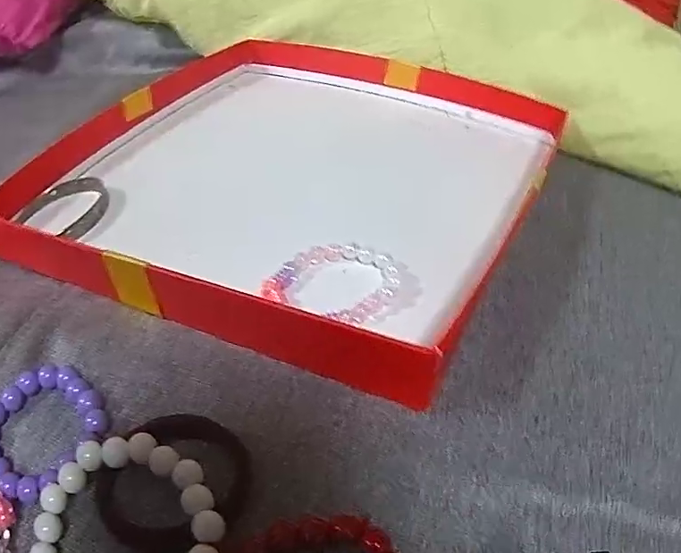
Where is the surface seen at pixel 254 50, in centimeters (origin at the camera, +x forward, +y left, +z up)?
(43.8, 8.0, 19.4)

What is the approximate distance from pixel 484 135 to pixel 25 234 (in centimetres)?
28.6

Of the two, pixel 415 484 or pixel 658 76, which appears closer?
pixel 415 484

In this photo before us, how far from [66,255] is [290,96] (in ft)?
0.733

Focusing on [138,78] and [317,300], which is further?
[138,78]

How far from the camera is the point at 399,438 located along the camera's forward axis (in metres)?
0.177

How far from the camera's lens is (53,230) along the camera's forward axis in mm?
270

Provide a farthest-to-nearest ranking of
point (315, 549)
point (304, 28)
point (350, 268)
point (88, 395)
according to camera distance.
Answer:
point (304, 28)
point (350, 268)
point (88, 395)
point (315, 549)

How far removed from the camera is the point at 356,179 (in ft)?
0.994

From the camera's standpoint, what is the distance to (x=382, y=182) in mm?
301

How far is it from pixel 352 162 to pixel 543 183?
12.1 cm

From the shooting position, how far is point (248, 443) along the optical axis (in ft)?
0.573

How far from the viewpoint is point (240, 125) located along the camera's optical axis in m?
0.360

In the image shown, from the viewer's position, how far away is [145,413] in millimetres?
184

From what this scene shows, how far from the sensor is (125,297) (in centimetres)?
22.6

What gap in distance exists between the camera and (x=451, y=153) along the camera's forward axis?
1.102ft

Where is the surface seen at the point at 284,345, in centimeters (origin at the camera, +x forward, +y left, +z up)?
(19.7, 2.0, -2.4)

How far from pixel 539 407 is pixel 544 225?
0.440 feet

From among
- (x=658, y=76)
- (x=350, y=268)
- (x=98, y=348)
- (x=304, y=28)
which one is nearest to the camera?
(x=98, y=348)

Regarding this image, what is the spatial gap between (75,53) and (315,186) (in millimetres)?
450

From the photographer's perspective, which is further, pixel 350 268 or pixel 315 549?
pixel 350 268

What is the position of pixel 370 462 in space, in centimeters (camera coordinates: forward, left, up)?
(17.0, -0.9, -5.9)

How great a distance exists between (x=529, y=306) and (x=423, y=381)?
0.084 metres
